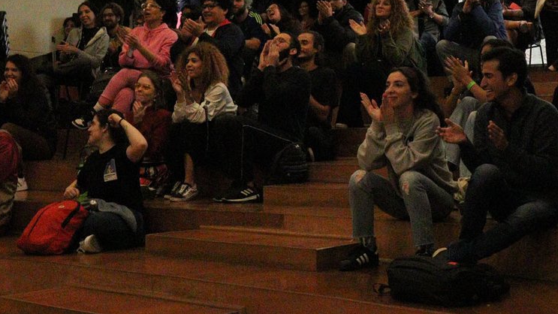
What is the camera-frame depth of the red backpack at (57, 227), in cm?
575.4
